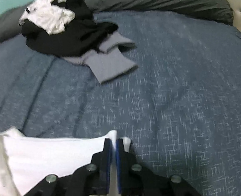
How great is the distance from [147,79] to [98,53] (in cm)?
11.6

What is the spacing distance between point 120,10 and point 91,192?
2.029 feet

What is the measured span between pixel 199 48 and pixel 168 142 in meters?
0.285

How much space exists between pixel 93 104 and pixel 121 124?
5.2 cm

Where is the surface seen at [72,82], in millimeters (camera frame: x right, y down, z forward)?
(-85, -29, 217)

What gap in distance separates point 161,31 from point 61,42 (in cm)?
29.5

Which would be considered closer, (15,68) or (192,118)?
(192,118)

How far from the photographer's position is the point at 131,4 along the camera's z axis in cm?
45.8

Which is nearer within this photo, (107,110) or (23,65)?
(107,110)

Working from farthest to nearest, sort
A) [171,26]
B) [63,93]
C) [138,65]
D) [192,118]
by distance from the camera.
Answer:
[171,26]
[138,65]
[63,93]
[192,118]

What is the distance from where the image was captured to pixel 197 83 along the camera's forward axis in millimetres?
202

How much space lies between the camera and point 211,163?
117 mm

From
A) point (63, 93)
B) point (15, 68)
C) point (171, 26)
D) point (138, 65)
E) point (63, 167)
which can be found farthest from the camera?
point (171, 26)

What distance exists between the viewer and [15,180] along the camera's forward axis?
10.4cm

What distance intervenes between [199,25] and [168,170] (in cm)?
55.9

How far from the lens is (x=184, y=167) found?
0.121 metres

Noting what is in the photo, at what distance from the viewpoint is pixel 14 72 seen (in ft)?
0.874

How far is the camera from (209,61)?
24.7cm

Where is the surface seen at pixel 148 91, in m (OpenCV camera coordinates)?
(0.043, -0.011, 0.194)

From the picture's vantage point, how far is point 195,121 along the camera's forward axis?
15.7cm

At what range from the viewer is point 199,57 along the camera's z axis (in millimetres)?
258

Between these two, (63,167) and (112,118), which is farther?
(112,118)

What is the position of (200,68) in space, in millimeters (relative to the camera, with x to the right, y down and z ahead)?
(168, -66, 230)
